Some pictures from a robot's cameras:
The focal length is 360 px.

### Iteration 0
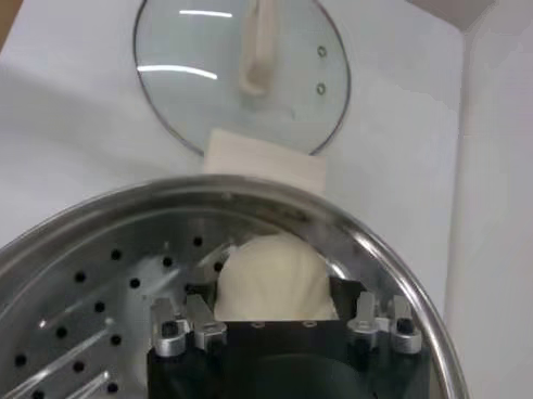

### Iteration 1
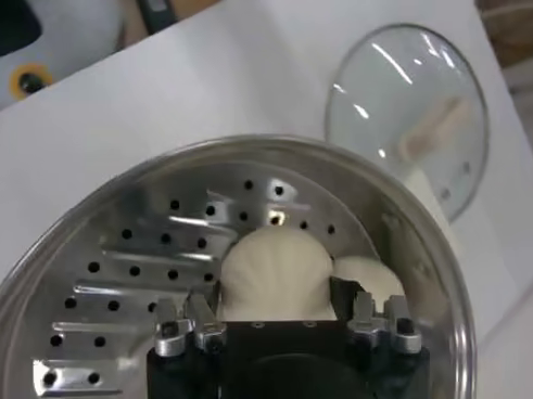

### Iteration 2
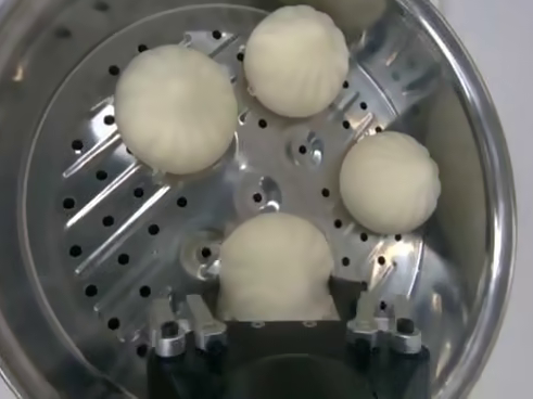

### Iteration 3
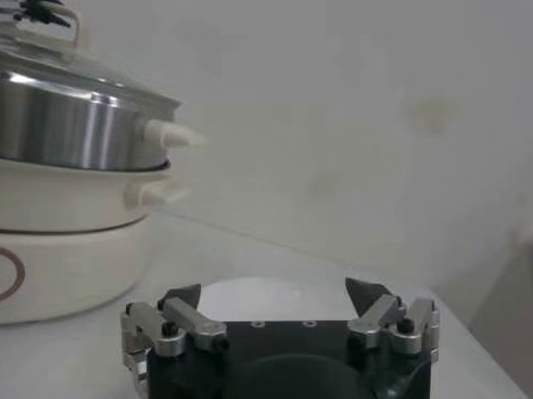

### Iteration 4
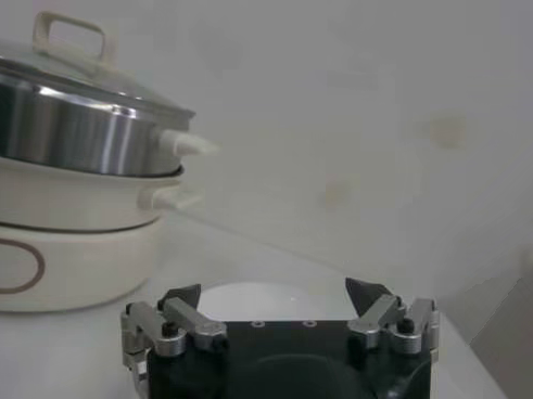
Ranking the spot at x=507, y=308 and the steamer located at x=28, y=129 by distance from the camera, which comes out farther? spot at x=507, y=308
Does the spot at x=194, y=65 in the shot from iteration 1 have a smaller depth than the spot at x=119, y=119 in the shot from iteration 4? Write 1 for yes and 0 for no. 0
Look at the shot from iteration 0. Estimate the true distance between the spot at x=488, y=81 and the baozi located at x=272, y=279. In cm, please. 52.3
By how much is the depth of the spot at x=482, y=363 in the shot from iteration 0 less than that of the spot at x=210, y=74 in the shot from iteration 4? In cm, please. 29.8
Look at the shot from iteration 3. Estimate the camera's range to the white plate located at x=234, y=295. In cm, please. 42.7
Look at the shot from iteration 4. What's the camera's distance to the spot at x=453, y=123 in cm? 66.3
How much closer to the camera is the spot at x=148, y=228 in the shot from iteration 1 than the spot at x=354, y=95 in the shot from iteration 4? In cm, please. 45.3
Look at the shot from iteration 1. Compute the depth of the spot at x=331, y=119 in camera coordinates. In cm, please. 45.7
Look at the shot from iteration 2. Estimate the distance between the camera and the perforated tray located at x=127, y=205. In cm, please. 22.2
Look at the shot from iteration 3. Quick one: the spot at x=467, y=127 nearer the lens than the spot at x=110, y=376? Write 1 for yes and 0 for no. 0
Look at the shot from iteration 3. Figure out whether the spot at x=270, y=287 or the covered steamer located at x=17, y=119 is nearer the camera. covered steamer located at x=17, y=119
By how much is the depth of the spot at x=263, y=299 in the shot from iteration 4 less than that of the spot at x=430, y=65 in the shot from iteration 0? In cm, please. 10.0
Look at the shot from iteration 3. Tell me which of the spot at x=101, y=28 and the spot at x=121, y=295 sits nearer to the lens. spot at x=121, y=295
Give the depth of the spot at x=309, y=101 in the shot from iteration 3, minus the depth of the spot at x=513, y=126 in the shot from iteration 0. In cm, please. 19.5
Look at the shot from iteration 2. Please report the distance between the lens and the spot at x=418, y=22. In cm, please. 23.9
